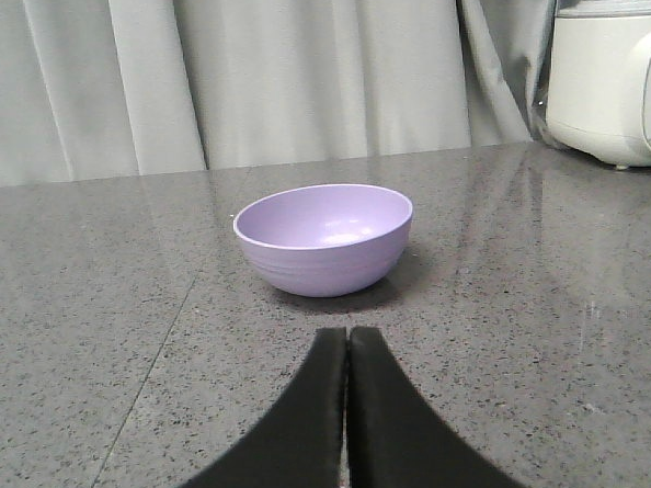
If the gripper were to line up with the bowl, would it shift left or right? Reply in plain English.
Left, no doubt.
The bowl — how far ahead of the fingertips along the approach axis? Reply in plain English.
Looks like 31.5 centimeters.
